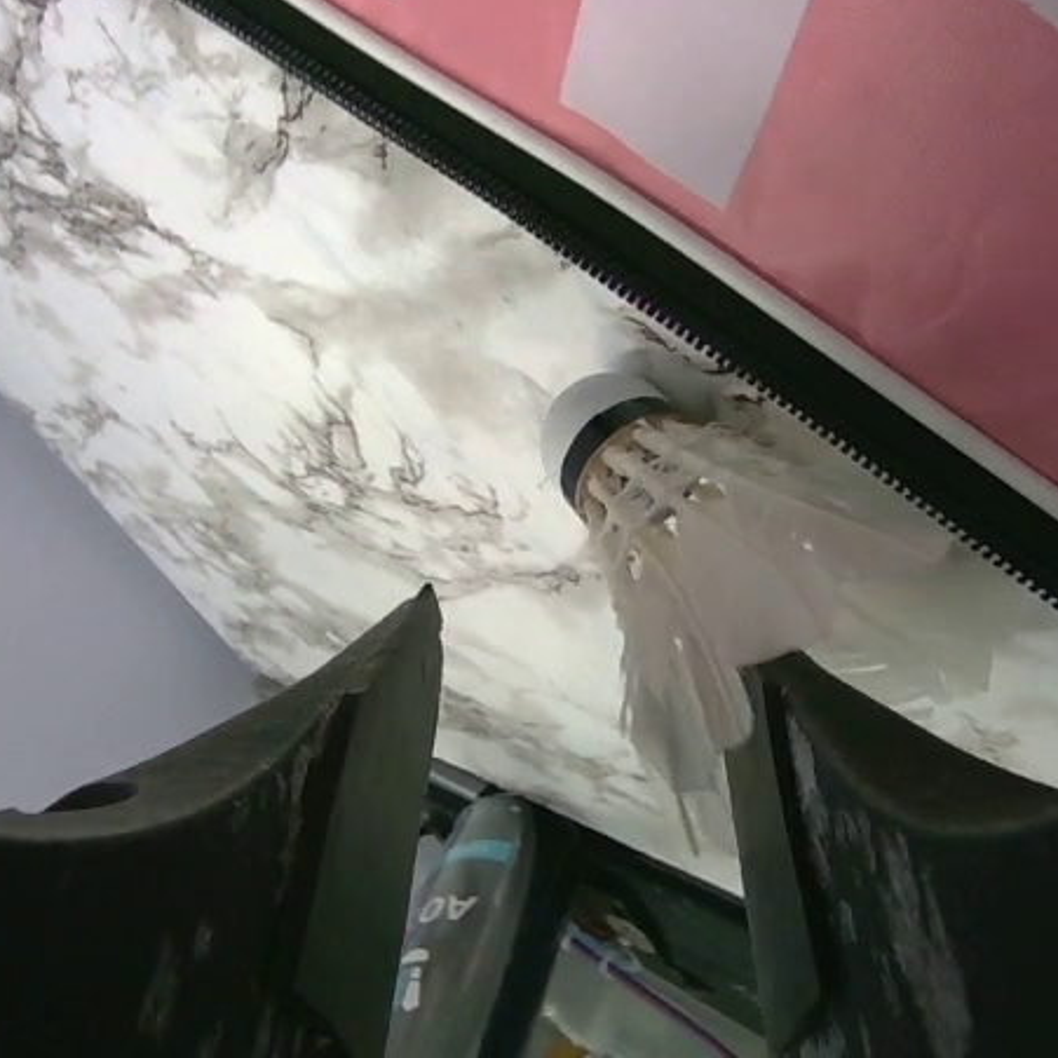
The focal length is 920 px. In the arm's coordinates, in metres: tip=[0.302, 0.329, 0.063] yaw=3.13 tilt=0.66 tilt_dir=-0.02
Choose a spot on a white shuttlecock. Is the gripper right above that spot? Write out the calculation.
White shuttlecock: pixel (679, 540)
Going straight down, the gripper lands at: (673, 517)
Offset right in the picture ≈ 0.011 m
Offset up in the picture ≈ 0.017 m (as if seen from straight overhead; perspective puts the point's pixel below the landing spot)
Picture right, in the arm's axes = (cos(yaw), sin(yaw)) = (cos(3.13), sin(3.13)) = (-1.000, 0.012)
Picture up, in the arm's axes = (-sin(yaw), cos(yaw)) = (-0.012, -1.000)
Move = offset right × picture right + offset up × picture up = 0.011 × (-1.000, 0.012) + 0.017 × (-0.012, -1.000) = (-0.011, -0.017) m
New position = tip + move = (0.302, 0.329) + (-0.011, -0.017) = (0.291, 0.312) m
Distance to move = √((-0.011)² + (-0.017)²) = 0.02025 m
Lined up (within 0.02 m)? 0.02025 ≥ 0.02, so no
